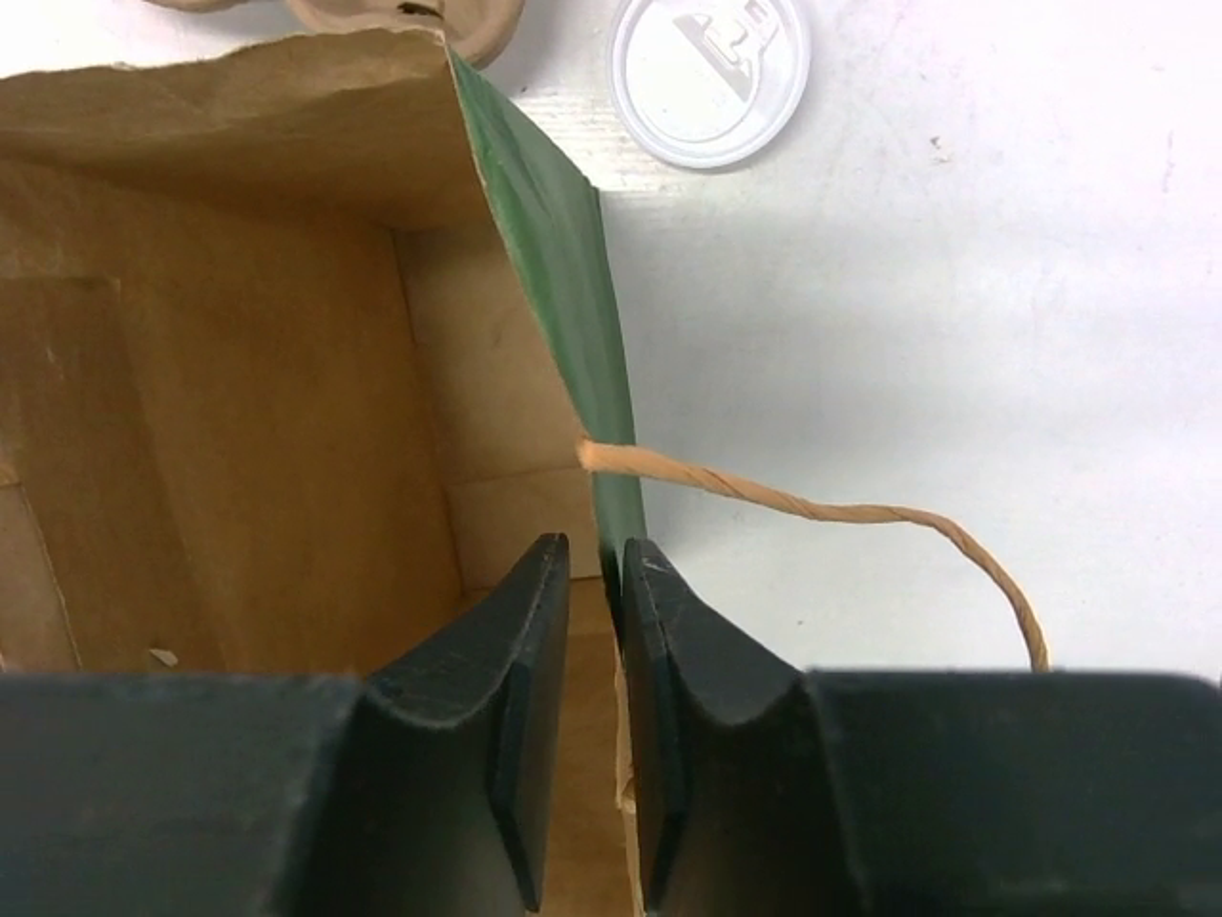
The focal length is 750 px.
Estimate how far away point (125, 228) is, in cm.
19.2
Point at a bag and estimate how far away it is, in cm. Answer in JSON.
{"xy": [312, 352], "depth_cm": 27.5}
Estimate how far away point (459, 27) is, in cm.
34.2
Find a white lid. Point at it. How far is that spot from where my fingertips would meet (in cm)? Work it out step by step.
Where the fingertips would meet: pixel (592, 551), depth ≈ 14.9 cm
White lid: pixel (711, 75), depth ≈ 35.0 cm
Forward = object depth − fingertip depth = 35.0 − 14.9 = 20.1 cm
Right of the fingertips ≈ 5.2 cm
Down from the fingertips ≈ -19.7 cm
Distance = √(forward² + right² + down²) = √(20.1² + 5.2² + (-19.7)²) = 28.6 cm
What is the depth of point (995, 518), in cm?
40.0
